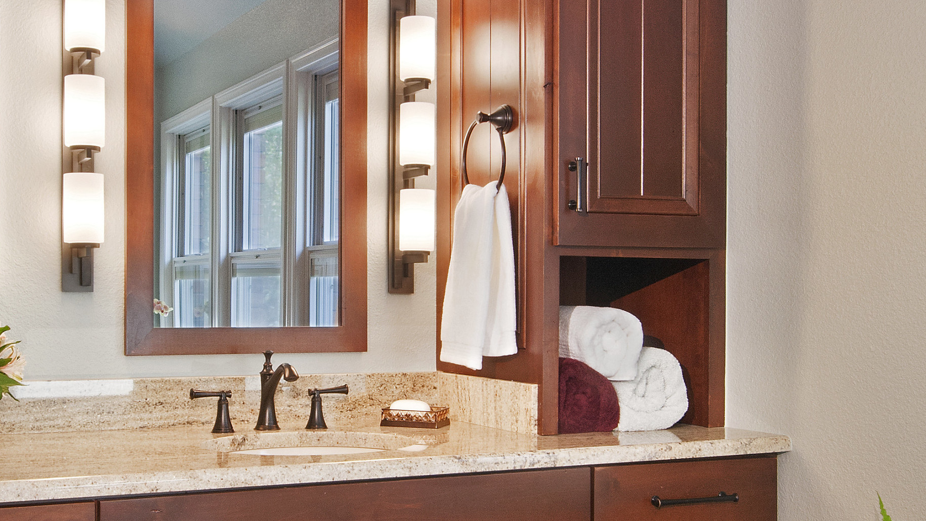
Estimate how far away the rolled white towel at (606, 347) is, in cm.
260.4
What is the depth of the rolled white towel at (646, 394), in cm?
262.5
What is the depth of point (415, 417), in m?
2.633
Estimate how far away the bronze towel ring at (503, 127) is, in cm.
258.4
